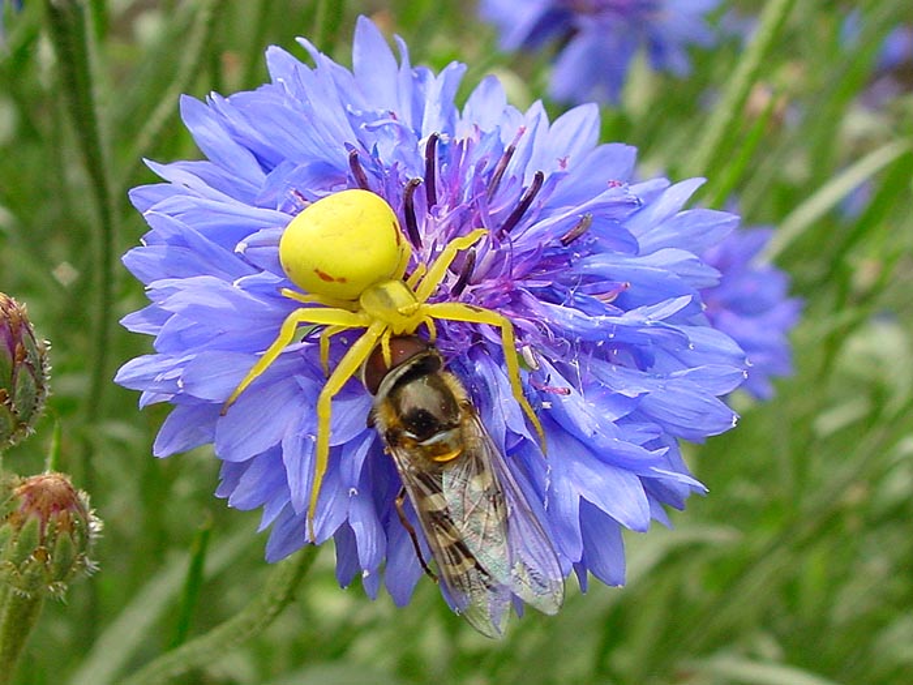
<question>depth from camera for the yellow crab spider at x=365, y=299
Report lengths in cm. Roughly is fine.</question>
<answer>10</answer>
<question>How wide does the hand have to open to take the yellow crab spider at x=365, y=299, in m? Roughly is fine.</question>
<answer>0.02</answer>
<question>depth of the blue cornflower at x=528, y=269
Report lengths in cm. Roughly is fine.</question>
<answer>10</answer>
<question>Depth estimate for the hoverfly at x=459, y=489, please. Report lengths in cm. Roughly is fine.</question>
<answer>9</answer>
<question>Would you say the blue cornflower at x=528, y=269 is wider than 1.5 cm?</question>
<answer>Yes.</answer>
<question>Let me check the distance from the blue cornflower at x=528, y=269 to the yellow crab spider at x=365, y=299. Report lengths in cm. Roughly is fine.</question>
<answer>1</answer>
